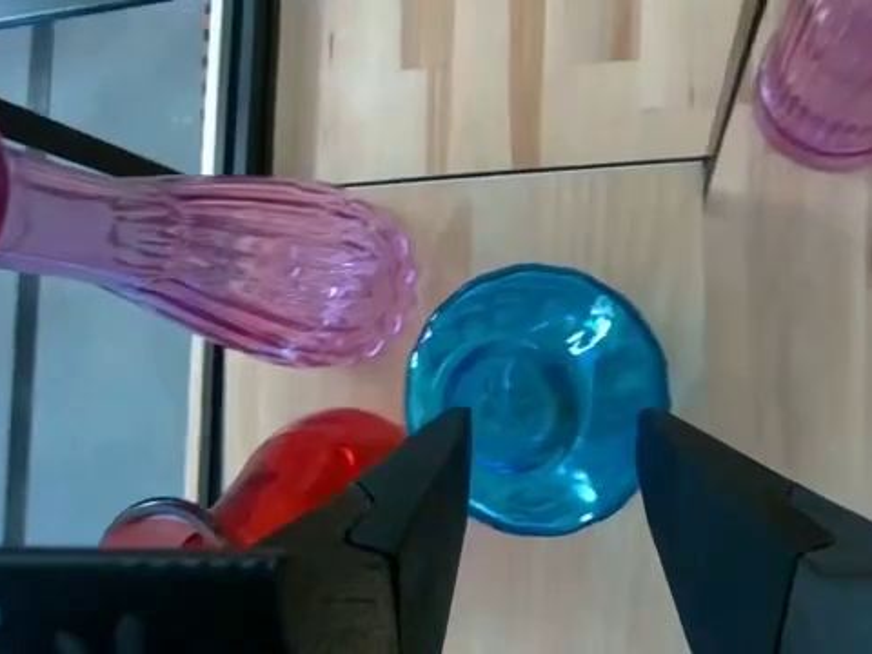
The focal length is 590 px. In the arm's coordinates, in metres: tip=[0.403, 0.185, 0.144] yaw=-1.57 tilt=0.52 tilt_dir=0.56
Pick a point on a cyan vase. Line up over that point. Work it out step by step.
Cyan vase: pixel (540, 398)
Where the gripper would land: (580, 426)
Gap right in the image ≈ -0.009 m
Gap up in the image ≈ 0.006 m
Image right, in the arm's axes = (cos(yaw), sin(yaw)) = (cos(-1.57), sin(-1.57)) = (0.001, -1.000)
Image up, in the arm's axes = (-sin(yaw), cos(yaw)) = (1.000, 0.001)
Move = gap right × image right + gap up × image up = -0.009 × (0.001, -1.000) + 0.006 × (1.000, 0.001) = (0.006, 0.009) m
Target = tip + move = (0.403, 0.185) + (0.006, 0.009) = (0.409, 0.194) m
Length of the move = √(0.006² + 0.009²) = 0.011 m
Lined up to begin with (within 0.02 m)? 0.011 < 0.02, so yes
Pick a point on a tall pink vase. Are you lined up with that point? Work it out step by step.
Tall pink vase: pixel (271, 273)
Where the gripper would land: (580, 426)
Gap right in the image ≈ -0.091 m
Gap up in the image ≈ 0.041 m
Image right, in the arm's axes = (cos(yaw), sin(yaw)) = (cos(-1.57), sin(-1.57)) = (0.001, -1.000)
Image up, in the arm's axes = (-sin(yaw), cos(yaw)) = (1.000, 0.001)
Move = gap right × image right + gap up × image up = -0.091 × (0.001, -1.000) + 0.041 × (1.000, 0.001) = (0.041, 0.091) m
Target = tip + move = (0.403, 0.185) + (0.041, 0.091) = (0.444, 0.276) m
Length of the move = √(0.041² + 0.091²) = 0.100 m
Lined up (within 0.02 m)? 0.100 ≥ 0.02, so no
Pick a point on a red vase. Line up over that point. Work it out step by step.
Red vase: pixel (297, 471)
Where the gripper would land: (580, 426)
Gap right in the image ≈ -0.091 m
Gap up in the image ≈ -0.017 m
Image right, in the arm's axes = (cos(yaw), sin(yaw)) = (cos(-1.57), sin(-1.57)) = (0.001, -1.000)
Image up, in the arm's axes = (-sin(yaw), cos(yaw)) = (1.000, 0.001)
Move = gap right × image right + gap up × image up = -0.091 × (0.001, -1.000) + (-0.017) × (1.000, 0.001) = (-0.017, 0.091) m
Target = tip + move = (0.403, 0.185) + (-0.017, 0.091) = (0.386, 0.276) m
Length of the move = √((-0.017)² + 0.091²) = 0.093 m
Lined up to begin with (within 0.02 m)? 0.093 ≥ 0.02, so no
